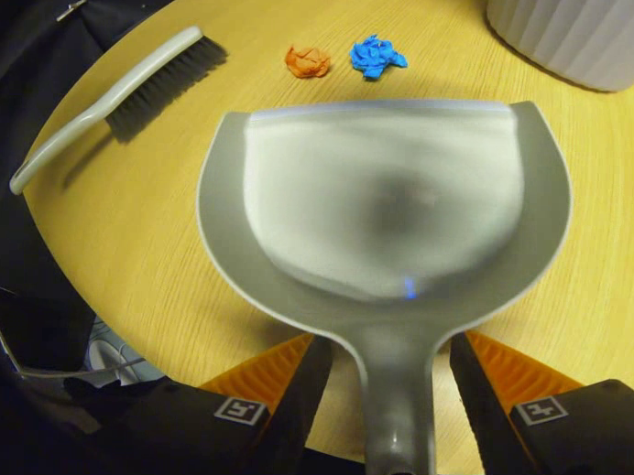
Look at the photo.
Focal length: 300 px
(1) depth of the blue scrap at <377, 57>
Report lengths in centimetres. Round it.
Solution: 19 centimetres
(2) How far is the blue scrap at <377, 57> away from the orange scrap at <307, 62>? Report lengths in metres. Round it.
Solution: 0.06 metres
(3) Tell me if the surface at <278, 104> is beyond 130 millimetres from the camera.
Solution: yep
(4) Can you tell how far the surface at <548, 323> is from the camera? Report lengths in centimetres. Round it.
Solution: 13 centimetres
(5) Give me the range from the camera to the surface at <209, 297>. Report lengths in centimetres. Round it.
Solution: 18 centimetres
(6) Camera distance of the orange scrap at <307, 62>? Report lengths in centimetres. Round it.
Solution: 21 centimetres
